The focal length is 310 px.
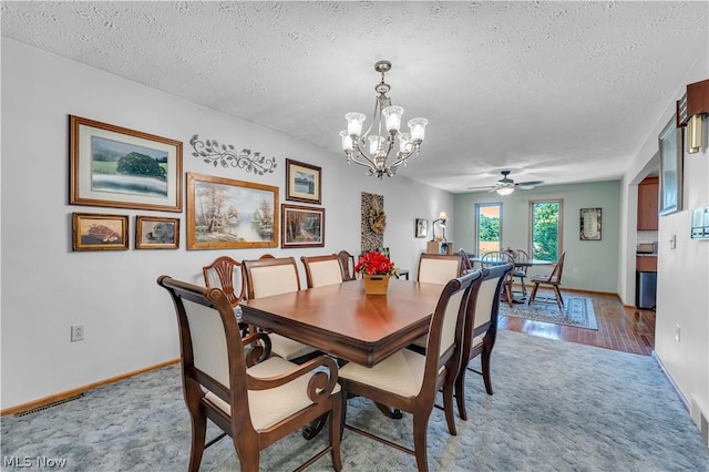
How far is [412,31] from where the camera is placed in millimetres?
1827

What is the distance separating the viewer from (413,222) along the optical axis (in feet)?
21.9

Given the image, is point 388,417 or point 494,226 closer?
point 388,417

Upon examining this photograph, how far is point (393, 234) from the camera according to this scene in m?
6.01

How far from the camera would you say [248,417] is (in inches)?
45.3

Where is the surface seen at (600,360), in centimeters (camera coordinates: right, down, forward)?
(238, 120, 295)

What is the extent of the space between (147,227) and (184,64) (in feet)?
4.42

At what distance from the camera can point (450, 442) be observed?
1784 millimetres

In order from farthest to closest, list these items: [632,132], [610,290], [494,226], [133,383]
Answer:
[494,226], [610,290], [632,132], [133,383]

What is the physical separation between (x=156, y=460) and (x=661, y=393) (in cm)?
347

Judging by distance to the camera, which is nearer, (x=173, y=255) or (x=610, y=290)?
(x=173, y=255)

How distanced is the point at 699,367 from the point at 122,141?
14.4 feet

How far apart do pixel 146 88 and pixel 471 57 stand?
2622mm

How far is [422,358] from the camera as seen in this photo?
1801 millimetres

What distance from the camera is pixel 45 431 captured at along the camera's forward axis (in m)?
1.84

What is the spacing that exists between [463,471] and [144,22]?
3071 mm

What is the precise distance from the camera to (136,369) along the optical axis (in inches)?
101

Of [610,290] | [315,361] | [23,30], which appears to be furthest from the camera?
[610,290]

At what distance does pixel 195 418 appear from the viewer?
140 cm

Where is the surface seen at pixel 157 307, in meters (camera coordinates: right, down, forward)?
(-1.74, 0.63, 2.70)

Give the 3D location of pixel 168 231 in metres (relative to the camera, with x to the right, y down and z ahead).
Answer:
(-1.67, -0.04, 2.76)

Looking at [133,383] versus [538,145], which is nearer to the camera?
[133,383]

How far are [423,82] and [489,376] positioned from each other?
7.67 ft
